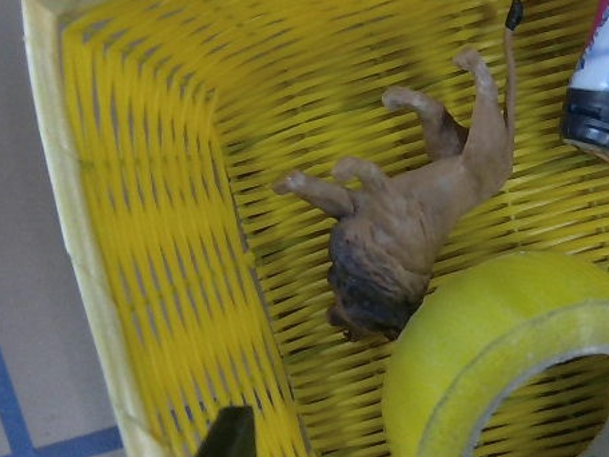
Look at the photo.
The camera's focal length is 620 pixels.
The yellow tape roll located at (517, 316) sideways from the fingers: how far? 2.5 cm to the right
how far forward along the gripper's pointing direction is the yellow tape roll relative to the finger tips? roughly 2.5 cm
